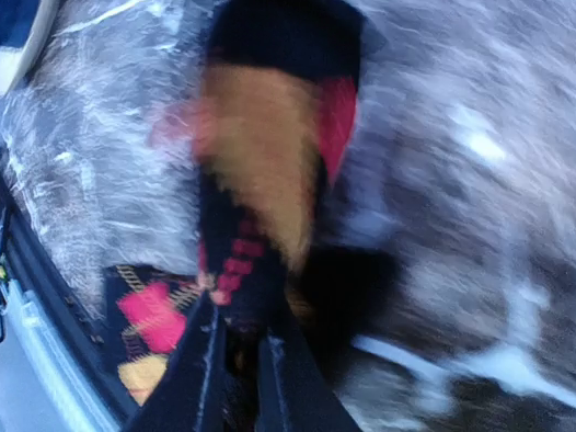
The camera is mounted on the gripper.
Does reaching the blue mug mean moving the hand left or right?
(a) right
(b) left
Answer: (b) left
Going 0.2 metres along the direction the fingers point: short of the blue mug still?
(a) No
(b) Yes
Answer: (b) Yes
